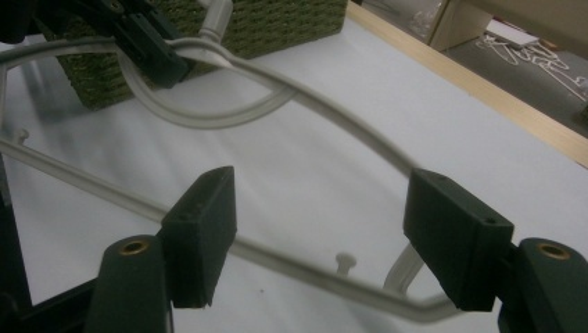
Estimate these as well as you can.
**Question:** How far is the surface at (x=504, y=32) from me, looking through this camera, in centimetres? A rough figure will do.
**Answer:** 197 centimetres.

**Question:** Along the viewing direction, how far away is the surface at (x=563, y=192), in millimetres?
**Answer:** 307 millimetres.

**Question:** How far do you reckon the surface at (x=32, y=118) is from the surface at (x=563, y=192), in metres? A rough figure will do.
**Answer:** 0.55 metres.

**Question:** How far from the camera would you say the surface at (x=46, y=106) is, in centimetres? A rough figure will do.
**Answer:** 32 centimetres.

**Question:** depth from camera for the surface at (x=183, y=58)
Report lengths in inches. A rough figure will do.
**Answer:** 7 inches.

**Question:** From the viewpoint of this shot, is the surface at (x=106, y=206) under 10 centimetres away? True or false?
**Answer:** False.

